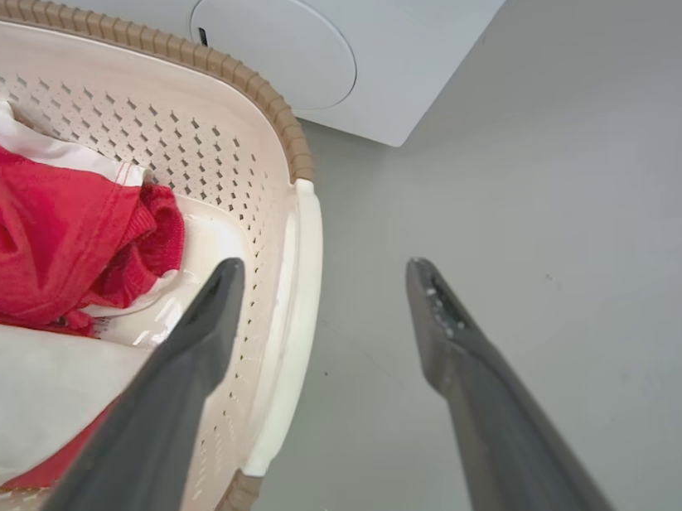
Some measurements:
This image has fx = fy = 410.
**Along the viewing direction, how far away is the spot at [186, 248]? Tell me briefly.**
Looks like 32.0cm.

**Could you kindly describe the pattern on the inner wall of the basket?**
Rows of small holes

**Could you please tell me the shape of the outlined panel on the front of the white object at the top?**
Round, like a circle or oval

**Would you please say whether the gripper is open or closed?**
It is open

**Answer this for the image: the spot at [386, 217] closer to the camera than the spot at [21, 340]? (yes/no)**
no

